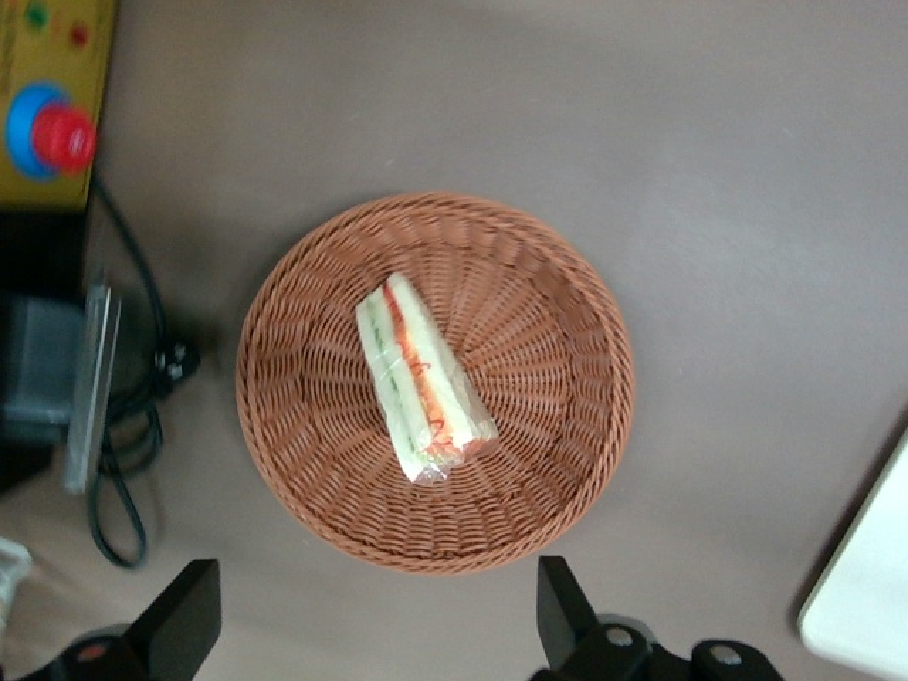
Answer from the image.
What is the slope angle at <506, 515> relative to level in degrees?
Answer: 59
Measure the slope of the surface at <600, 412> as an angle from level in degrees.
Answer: 65
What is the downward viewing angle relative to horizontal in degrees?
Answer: 79
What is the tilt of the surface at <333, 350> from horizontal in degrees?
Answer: 4
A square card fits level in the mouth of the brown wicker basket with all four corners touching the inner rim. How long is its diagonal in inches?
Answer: 11
